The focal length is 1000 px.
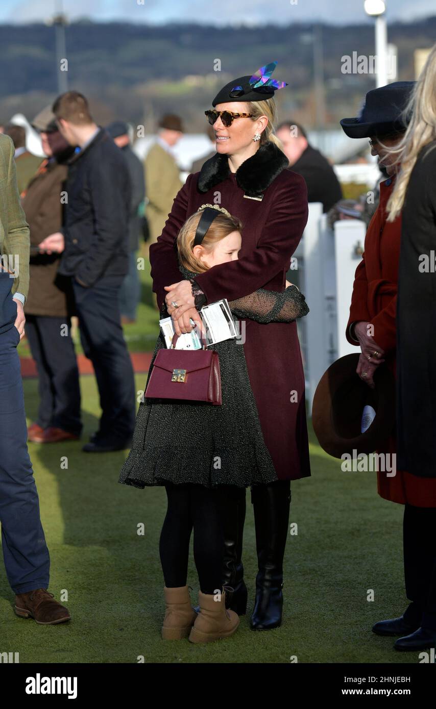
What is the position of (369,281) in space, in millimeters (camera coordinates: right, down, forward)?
(551, -265, 3623)

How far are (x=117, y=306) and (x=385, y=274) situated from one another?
3456mm

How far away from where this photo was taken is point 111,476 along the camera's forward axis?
20.1 feet

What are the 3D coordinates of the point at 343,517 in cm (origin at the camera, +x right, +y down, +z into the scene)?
(65, 84, 512)

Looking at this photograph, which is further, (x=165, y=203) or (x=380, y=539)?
(x=165, y=203)

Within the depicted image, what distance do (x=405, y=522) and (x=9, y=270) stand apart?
1.75 m

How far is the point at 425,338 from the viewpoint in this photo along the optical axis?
10.1 feet

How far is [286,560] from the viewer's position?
14.7 feet

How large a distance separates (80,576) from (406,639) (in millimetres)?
1569

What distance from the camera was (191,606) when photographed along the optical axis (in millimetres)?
3732

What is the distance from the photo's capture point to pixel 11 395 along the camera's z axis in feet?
12.0

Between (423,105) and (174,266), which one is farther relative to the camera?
(174,266)

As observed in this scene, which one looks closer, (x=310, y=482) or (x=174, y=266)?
(x=174, y=266)

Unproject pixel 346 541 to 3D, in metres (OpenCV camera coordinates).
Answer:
(0.61, 0.89, 4.72)

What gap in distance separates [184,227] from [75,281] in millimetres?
3209

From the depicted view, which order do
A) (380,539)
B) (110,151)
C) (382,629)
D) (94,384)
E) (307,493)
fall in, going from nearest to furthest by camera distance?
(382,629), (380,539), (307,493), (110,151), (94,384)

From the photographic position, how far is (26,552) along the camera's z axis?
374cm

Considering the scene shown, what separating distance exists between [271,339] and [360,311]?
0.34 m

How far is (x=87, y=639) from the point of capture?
11.8 ft

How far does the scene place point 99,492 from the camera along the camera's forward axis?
579 centimetres

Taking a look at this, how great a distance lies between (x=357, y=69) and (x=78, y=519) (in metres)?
3.19

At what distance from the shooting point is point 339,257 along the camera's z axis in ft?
23.0

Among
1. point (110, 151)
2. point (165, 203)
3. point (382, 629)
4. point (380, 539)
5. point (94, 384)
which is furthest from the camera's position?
point (165, 203)
